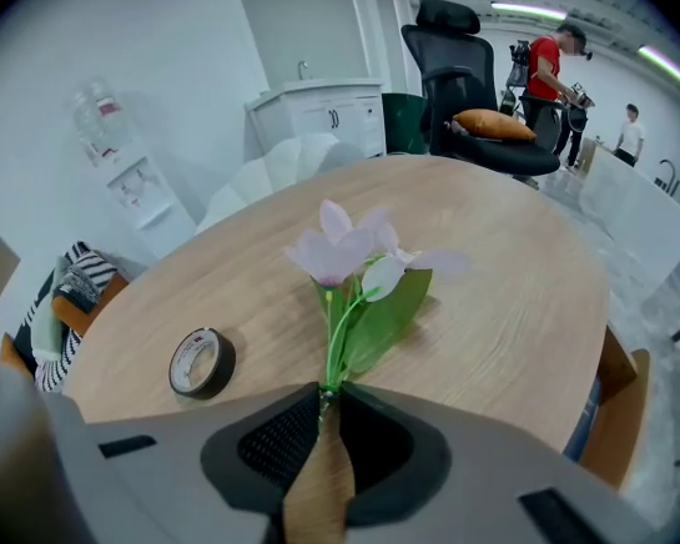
Question: Pick the nearer of the tape roll seen at (201, 362) and the point at (221, 150).
[A] the point at (221, 150) [B] the tape roll seen at (201, 362)
Answer: [B] the tape roll seen at (201, 362)

Question: Depth estimate for the point at (476, 317), please.
[A] 0.241 metres [B] 0.167 metres [C] 0.080 metres [D] 0.116 metres
Answer: [D] 0.116 metres

Question: What's the camera depth reading for the point at (326, 192)?
[A] 0.302 metres [B] 0.069 metres [C] 0.145 metres [D] 0.632 metres
Answer: [A] 0.302 metres

Question: Is the distance from the camera to the point at (424, 180) greater than the distance to the point at (233, 313)?
[A] Yes [B] No
Answer: [A] Yes

Question: Let me check the distance from the tape roll seen at (201, 362) to the point at (221, 150).
[A] 1.476 metres [B] 2.321 metres
Answer: [A] 1.476 metres

